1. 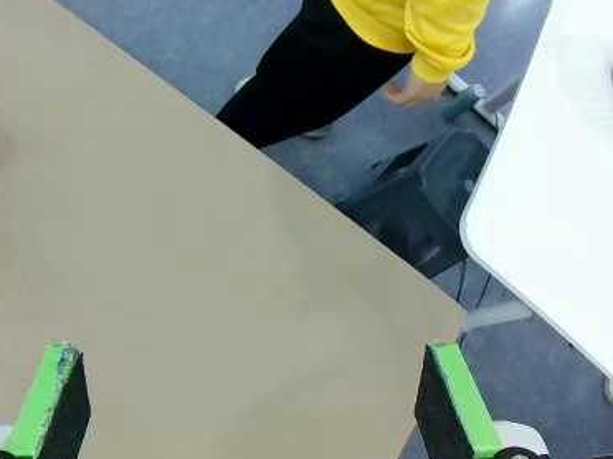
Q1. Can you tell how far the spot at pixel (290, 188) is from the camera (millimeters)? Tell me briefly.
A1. 773 millimetres or so.

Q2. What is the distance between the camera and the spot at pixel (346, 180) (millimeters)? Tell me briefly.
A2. Close to 1834 millimetres.

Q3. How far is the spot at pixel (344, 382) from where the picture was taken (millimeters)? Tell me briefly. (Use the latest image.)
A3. It's roughly 737 millimetres from the lens.

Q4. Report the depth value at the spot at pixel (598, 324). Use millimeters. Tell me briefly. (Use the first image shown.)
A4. Approximately 951 millimetres.

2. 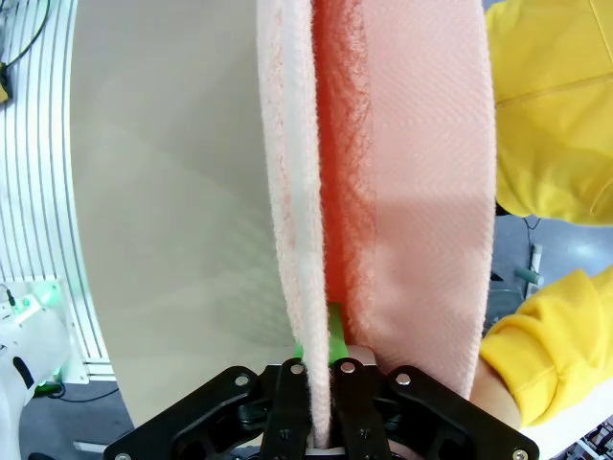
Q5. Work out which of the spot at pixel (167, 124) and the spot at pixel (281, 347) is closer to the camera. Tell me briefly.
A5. It looks like the spot at pixel (167, 124) is nearer.

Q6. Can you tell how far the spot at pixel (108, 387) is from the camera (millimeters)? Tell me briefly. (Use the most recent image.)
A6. It's 1429 millimetres away.

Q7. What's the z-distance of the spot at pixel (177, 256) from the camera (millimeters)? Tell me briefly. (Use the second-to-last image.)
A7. Estimated at 696 millimetres.

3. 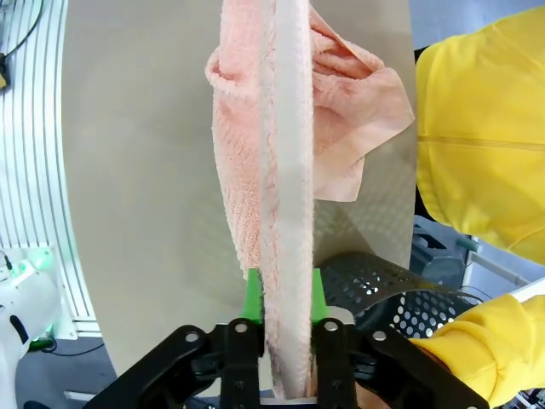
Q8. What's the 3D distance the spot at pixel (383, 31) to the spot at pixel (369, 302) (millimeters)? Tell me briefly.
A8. Close to 440 millimetres.

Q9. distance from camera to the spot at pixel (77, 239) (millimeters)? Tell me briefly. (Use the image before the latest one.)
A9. The spot at pixel (77, 239) sits about 550 millimetres away.

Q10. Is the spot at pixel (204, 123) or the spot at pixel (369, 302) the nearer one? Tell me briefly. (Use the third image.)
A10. It looks like the spot at pixel (369, 302) is nearer.

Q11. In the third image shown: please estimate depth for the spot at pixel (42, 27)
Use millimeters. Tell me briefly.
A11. The camera is 443 millimetres from the spot at pixel (42, 27).

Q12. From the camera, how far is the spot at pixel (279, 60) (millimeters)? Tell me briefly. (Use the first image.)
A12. Maybe 1054 millimetres.

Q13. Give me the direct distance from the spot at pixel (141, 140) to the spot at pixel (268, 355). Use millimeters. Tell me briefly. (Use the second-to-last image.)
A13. Around 367 millimetres.

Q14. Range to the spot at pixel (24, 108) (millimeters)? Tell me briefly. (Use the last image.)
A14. 479 millimetres or so.

